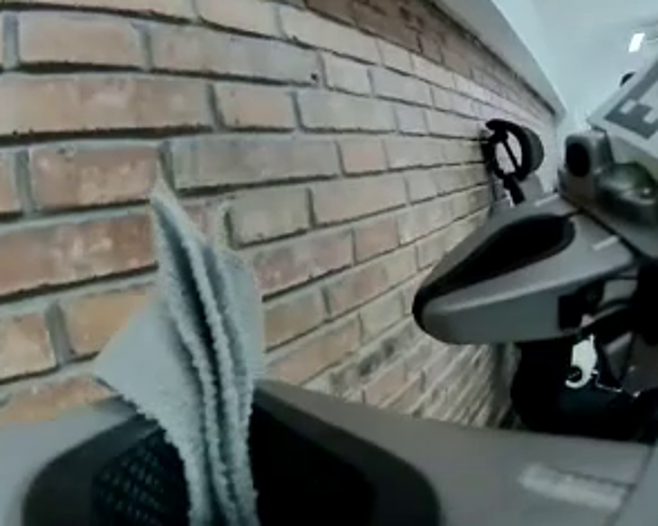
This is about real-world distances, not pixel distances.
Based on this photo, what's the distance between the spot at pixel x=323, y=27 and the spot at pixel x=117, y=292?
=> 436 millimeters
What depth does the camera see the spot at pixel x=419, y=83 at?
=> 641 millimeters
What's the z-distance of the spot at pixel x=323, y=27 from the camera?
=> 419 millimeters
